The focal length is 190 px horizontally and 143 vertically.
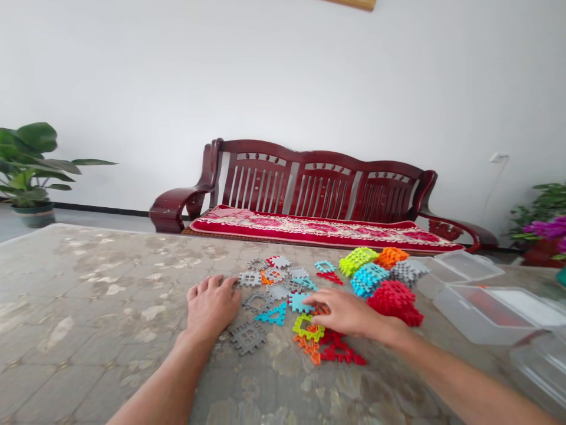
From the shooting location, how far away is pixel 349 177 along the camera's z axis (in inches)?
55.09

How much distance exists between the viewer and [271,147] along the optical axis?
1.280m

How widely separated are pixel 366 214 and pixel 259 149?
1054 mm

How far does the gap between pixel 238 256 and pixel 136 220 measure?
1.761 m

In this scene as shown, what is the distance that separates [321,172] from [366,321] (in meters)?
1.264

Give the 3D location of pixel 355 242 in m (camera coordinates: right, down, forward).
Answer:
(0.395, 0.213, 0.996)

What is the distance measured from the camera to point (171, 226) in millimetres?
877

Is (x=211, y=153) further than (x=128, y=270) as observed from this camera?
Yes

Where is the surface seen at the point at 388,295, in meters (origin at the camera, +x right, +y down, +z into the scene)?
(0.213, 0.220, 0.369)

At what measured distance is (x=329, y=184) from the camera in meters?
1.387

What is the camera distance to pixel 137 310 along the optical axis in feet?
1.153

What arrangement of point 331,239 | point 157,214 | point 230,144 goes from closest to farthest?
1. point 157,214
2. point 331,239
3. point 230,144

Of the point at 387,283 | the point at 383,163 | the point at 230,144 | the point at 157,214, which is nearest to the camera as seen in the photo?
the point at 387,283

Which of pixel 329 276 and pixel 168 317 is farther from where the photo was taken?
pixel 329 276

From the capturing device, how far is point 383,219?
4.989 feet

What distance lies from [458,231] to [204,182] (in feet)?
5.718

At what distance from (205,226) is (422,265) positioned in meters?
0.884

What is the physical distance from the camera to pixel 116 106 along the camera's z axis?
5.375 feet

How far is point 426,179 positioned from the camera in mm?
1397

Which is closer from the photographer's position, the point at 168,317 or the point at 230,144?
the point at 168,317

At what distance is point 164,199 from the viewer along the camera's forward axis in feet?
2.877

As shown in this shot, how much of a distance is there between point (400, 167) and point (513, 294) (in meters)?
1.295

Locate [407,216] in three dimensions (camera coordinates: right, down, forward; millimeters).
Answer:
(1029, 42, 1504)
